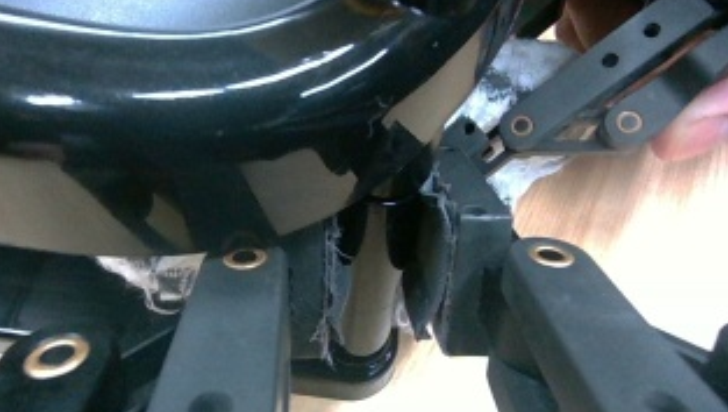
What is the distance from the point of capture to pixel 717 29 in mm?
113

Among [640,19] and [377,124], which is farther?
[640,19]

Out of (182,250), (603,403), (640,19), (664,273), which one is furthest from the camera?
(664,273)

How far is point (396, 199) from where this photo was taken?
3.38 inches

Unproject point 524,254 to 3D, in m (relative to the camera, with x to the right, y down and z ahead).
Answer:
(0.024, 0.007, 0.077)

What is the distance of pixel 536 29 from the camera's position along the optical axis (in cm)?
15.6

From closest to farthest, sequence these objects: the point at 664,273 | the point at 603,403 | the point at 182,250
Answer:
the point at 603,403, the point at 182,250, the point at 664,273

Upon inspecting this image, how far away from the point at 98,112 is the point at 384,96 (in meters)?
0.03

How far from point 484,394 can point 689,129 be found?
3.28 inches

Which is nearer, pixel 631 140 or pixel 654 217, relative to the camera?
pixel 631 140

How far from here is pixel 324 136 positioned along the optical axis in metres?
0.06

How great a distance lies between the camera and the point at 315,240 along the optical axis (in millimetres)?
83

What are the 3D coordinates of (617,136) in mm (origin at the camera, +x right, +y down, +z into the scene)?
(57, -16, 116)

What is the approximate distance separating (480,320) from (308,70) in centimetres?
5.0

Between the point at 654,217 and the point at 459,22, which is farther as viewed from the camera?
the point at 654,217

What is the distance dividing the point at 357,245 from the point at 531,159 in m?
0.06

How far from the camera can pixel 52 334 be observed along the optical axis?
0.201 ft

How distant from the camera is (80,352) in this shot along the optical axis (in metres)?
0.06

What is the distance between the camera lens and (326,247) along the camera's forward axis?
86 mm

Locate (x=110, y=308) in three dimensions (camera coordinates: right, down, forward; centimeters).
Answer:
(-6.6, 2.7, 12.8)

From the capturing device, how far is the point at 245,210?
70mm

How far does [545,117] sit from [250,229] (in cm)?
7.8
